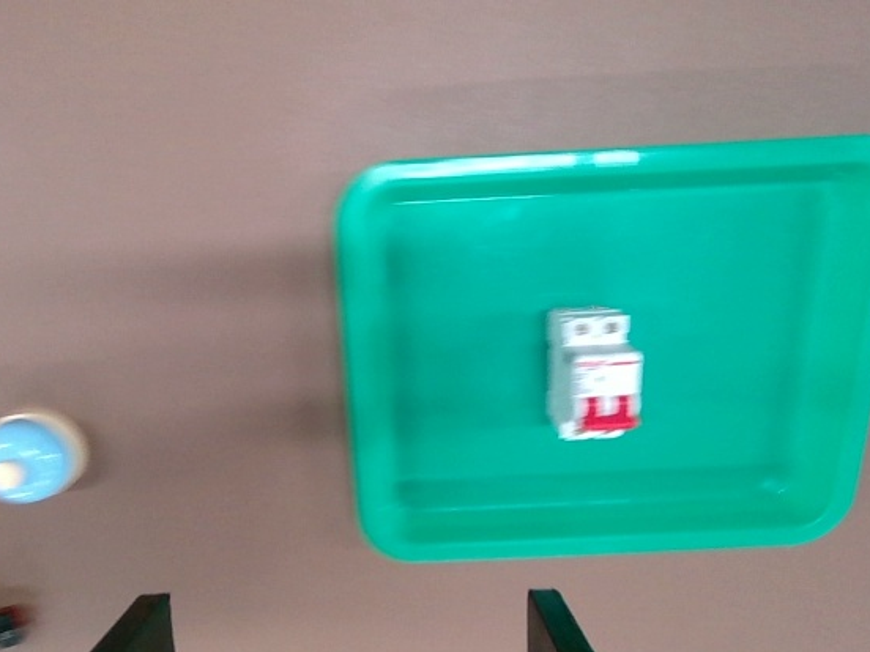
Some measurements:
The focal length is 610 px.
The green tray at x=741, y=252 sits 35.2 cm from the gripper's fingertips.
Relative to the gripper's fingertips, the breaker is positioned 12.7 cm to the right, 4.5 cm up and 18.3 cm forward.
